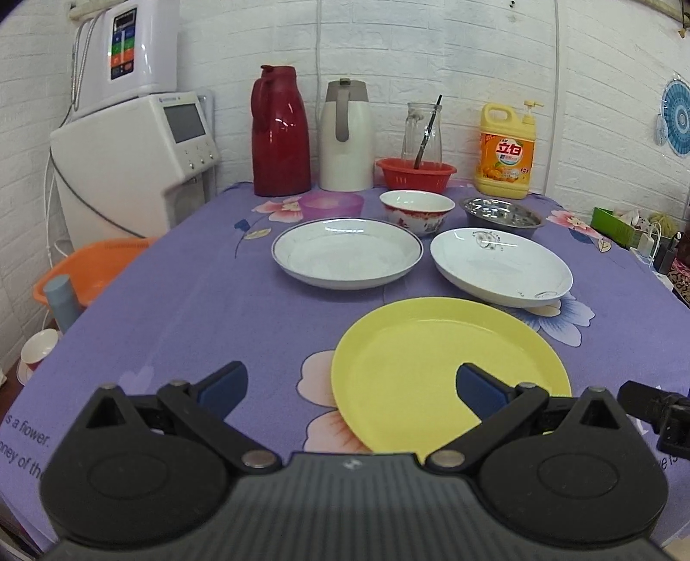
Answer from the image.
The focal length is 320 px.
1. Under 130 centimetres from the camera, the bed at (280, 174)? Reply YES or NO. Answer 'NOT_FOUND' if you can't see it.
NOT_FOUND
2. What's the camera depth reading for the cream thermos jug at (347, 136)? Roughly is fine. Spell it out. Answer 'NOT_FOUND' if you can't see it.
Sixty-one centimetres
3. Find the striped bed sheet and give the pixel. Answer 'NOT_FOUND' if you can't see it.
NOT_FOUND
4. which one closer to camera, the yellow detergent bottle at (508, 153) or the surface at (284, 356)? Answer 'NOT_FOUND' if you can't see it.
The surface at (284, 356)
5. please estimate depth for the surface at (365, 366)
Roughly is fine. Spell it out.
Twenty-five centimetres
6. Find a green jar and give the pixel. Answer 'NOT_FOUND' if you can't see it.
NOT_FOUND
